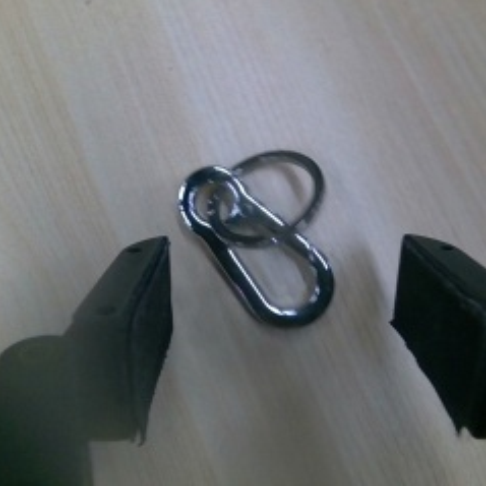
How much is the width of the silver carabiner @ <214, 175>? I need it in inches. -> Roughly 0.8 in.
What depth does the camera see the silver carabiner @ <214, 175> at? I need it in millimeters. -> Roughly 119 mm.
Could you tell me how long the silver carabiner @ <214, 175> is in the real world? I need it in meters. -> Roughly 0.051 m.
